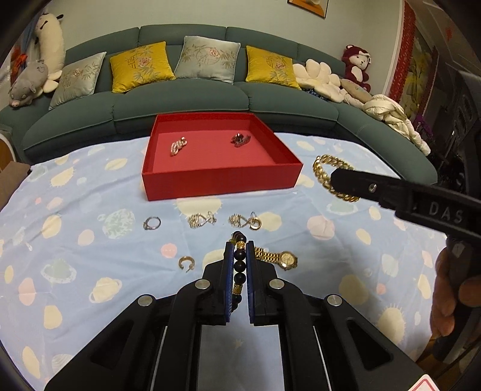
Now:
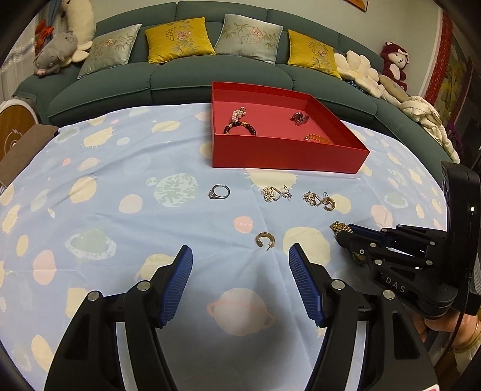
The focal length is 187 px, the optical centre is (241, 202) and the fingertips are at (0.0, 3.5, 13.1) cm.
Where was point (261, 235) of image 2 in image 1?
[182, 259]
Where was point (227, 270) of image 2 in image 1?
[153, 289]
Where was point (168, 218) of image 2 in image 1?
[112, 248]
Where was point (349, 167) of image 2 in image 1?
[284, 183]
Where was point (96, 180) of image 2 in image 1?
[60, 218]
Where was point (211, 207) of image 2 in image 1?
[144, 237]
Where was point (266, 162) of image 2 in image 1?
[196, 190]
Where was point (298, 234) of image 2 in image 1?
[218, 256]
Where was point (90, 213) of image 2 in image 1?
[57, 246]
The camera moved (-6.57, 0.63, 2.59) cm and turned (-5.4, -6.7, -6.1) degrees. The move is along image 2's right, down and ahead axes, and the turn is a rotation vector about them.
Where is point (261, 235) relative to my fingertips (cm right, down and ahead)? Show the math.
Match in image 1: (182, 259)
Lens distortion: too large to triangulate
Estimated depth: about 17.9 cm
Right of the camera = (x - centre x) * depth / focal length = (261 - 241) * 17.9 / 187 = 1.9 cm
Down from the camera = (y - centre y) * depth / focal length = (235 - 202) * 17.9 / 187 = 3.2 cm
Offset = (right, down, depth) - fingertips = (1.9, 3.2, 17.9) - (0.0, 3.5, 13.1) = (1.9, -0.3, 4.8) cm
Between the fingers? no
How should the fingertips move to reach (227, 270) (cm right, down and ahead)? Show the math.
Match in image 1: (153, 289)
Lens distortion: too large to triangulate
Estimated depth: about 15.2 cm
Right of the camera: about -1.2 cm
Down from the camera: about 5.8 cm
Offset = (right, down, depth) - fingertips = (-1.2, 5.8, 15.2) - (0.0, 3.5, 13.1) = (-1.2, 2.3, 2.1) cm
Between the fingers? no
